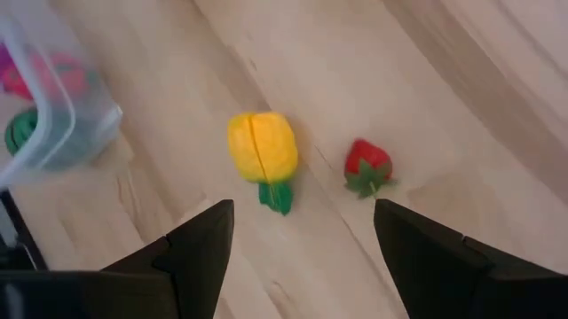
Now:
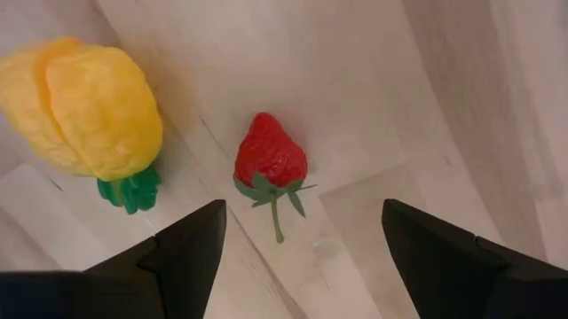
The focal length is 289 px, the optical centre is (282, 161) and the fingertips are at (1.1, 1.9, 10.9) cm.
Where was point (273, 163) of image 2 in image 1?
[370, 155]
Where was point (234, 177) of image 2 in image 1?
[346, 172]
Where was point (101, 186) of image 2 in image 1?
[262, 191]
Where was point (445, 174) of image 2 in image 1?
[500, 165]
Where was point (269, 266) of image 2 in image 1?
[374, 265]
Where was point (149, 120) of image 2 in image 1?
[292, 147]
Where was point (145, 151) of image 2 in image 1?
[290, 162]
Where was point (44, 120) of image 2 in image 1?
[250, 142]
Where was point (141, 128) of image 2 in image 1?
[289, 149]
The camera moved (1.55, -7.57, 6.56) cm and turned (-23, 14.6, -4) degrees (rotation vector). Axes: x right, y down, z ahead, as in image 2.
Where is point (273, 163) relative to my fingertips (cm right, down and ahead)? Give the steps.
Same point in image 1: (370, 155)
Lens distortion: small
Corrected for the turn = (370, 155) rotated by (23, -14.6, 4) degrees = (302, 38)
Parallax in y = 38 - 163 = -125 px
Pixels from centre = 38 - 161 = -123 px
Depth = (focal length * move down - pixels from centre * move ahead) / parallax = (289 * (-7.57) - (-123) * 6.56) / (-125) = (-2187.73 - (-806.88)) / (-125) = -1380.85 / (-125) = 11.0 cm
Right of the camera = (x - centre x) * depth / focal length = (273 - 282) * 11.0 / 289 = -0.3 cm
Down from the camera = (y - centre y) * depth / focal length = (163 - 161) * 11.0 / 289 = 0.1 cm
Offset = (right, down, depth) - fingertips = (-0.3, 0.1, 11.0) - (1.1, 1.9, 10.9) = (-1.4, -1.8, 0.1) cm
Between the fingers? maybe
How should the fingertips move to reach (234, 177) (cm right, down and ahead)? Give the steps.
Same point in image 1: (346, 172)
Lens distortion: small
Corrected for the turn = (346, 172) rotated by (23, -14.6, 4) degrees = (275, 54)
Parallax in y = 54 - 177 = -123 px
Pixels from centre = 54 - 161 = -107 px
Depth = (focal length * move down - pixels from centre * move ahead) / parallax = (289 * (-7.57) - (-107) * 6.56) / (-123) = (-2187.73 - (-701.92)) / (-123) = -1485.81 / (-123) = 12.1 cm
Right of the camera = (x - centre x) * depth / focal length = (234 - 282) * 12.1 / 289 = -2.0 cm
Down from the camera = (y - centre y) * depth / focal length = (177 - 161) * 12.1 / 289 = 0.7 cm
Offset = (right, down, depth) - fingertips = (-2.0, 0.7, 12.1) - (1.1, 1.9, 10.9) = (-3.1, -1.2, 1.2) cm
Between the fingers? no
